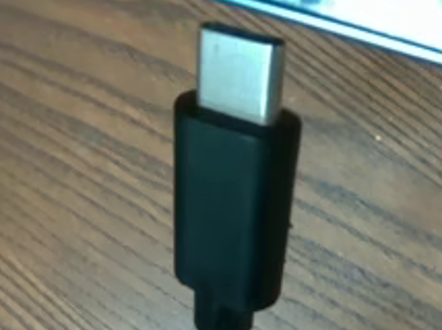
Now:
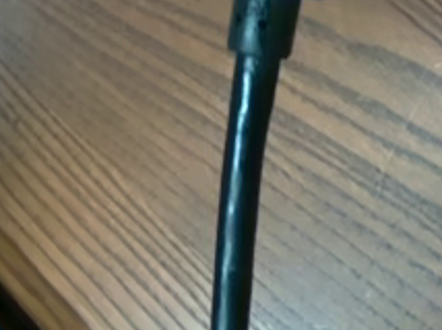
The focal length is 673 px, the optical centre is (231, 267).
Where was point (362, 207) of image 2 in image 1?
hidden
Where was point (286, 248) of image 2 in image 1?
[159, 292]
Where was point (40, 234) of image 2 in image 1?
out of view
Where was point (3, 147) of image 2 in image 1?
out of view
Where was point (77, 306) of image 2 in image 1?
out of view
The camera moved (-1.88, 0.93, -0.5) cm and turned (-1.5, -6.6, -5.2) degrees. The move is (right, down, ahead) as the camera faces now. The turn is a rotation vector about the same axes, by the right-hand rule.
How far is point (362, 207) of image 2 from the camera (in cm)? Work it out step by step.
Match in image 1: hidden, so can't triangulate
Depth: about 24.7 cm
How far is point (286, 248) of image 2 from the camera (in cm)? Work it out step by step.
Match in image 1: (159, 292)
Lens distortion: small
Without the rotation = (159, 292) rotated by (1.5, 6.6, 5.2) degrees = (236, 271)
Shift in x = 236 - 286 = -50 px
Pixels from centre = 236 - 231 = 5 px
Depth = (focal length * move right - pixels from centre * move ahead) / shift = (673 * (-1.88) - 5 * (-0.5)) / (-50) = (-1265.24 - (-2.5)) / (-50) = -1262.74 / (-50) = 25.3 cm
